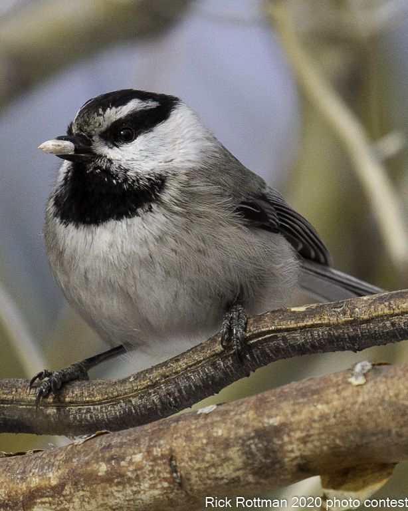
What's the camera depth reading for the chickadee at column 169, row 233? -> 0.22 m
